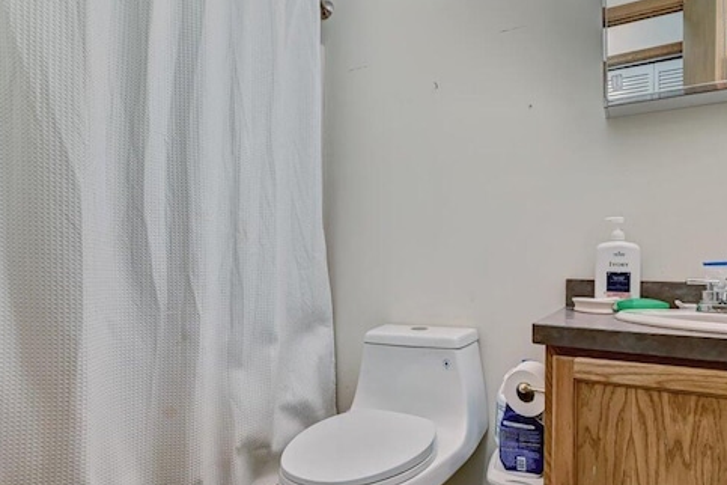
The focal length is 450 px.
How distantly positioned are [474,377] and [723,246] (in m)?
0.72

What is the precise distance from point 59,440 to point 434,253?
1079 mm

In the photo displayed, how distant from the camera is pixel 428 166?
1507 mm

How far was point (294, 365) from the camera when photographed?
56.4 inches

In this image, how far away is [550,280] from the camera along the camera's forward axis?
1281 mm

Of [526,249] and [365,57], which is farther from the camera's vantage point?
[365,57]

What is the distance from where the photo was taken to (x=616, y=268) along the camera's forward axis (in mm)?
1130

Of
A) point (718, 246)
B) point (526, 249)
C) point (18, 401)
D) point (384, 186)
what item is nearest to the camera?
point (18, 401)

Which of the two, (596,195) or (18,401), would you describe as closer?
(18,401)

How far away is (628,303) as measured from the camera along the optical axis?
1016 mm

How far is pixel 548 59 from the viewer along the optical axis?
1.32 m

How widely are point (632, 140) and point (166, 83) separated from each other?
118cm

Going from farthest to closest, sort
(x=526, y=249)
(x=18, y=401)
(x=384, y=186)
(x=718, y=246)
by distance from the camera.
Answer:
1. (x=384, y=186)
2. (x=526, y=249)
3. (x=718, y=246)
4. (x=18, y=401)

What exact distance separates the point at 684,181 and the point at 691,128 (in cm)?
13

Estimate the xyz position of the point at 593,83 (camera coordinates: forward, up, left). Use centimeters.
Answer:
(125, 44, -64)

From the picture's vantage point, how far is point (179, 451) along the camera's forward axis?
104cm

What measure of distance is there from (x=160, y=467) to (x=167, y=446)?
0.15 feet

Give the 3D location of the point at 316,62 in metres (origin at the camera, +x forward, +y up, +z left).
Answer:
(1.58, 0.61, 0.16)

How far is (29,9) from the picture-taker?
0.83m

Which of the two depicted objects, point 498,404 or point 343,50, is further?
point 343,50

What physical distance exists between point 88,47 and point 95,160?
0.68ft

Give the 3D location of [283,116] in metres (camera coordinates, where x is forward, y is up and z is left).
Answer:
(1.41, 0.38, 0.24)

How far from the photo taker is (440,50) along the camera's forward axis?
151cm
